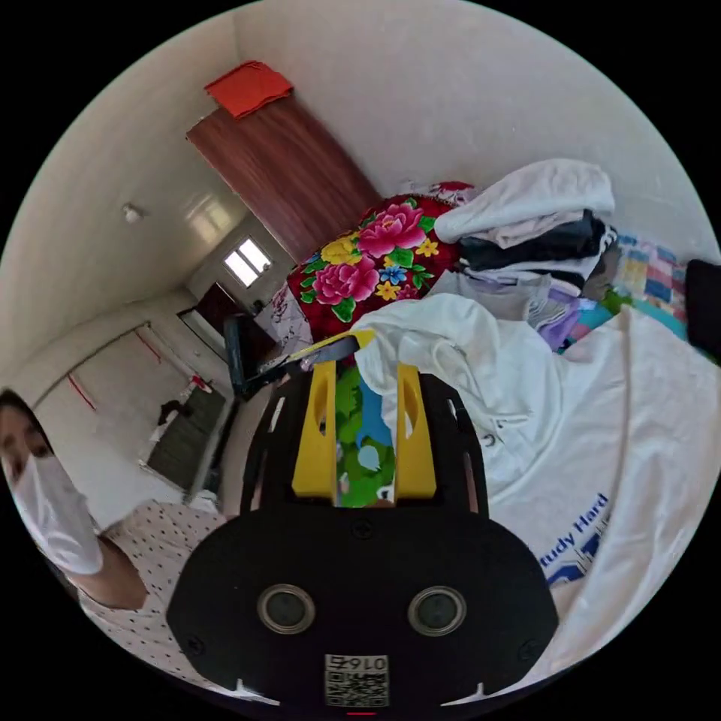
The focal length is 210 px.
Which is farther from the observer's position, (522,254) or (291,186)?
(291,186)

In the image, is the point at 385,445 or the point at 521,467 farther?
the point at 385,445

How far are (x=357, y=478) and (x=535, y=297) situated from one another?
0.48 metres

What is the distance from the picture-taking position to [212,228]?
10.671 feet

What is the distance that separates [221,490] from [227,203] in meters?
5.05

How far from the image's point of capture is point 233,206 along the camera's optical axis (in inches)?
124.41

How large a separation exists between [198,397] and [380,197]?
3622mm

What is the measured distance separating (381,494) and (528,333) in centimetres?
33.3

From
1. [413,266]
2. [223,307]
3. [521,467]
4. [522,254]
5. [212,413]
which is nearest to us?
[521,467]

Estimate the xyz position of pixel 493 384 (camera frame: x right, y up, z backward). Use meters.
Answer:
(0.177, -0.025, -0.255)

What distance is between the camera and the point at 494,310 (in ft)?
1.15

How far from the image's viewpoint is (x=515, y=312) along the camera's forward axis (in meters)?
0.30

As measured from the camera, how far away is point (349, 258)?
2.477 feet

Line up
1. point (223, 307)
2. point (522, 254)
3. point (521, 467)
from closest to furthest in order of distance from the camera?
point (521, 467), point (522, 254), point (223, 307)

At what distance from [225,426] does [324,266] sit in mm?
3464

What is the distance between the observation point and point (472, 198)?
565 millimetres

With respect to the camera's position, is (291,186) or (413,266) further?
(291,186)

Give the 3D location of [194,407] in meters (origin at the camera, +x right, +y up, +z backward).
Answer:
(-2.626, -0.639, -2.630)

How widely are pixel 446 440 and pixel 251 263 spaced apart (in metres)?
5.55

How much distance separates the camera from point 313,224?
1.14 metres

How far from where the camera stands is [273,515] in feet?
0.15

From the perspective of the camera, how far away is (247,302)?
449.3 cm

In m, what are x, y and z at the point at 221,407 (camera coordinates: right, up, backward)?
(-2.462, -0.713, -3.147)
